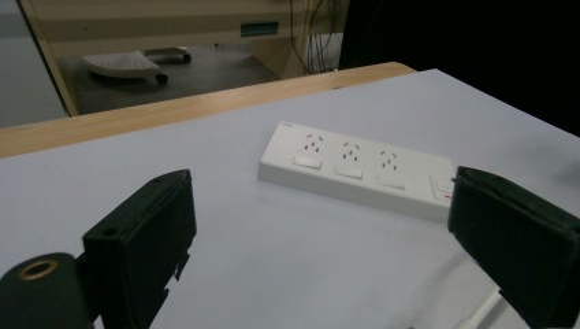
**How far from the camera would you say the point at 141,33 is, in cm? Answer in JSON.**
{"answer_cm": 121.7}

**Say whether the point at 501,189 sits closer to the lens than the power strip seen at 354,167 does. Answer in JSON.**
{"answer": true}

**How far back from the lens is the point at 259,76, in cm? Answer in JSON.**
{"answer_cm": 193.9}

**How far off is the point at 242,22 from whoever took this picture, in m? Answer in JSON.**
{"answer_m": 1.428}

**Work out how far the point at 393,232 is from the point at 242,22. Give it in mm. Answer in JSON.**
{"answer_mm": 1403}

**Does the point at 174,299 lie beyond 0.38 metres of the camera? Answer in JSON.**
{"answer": false}

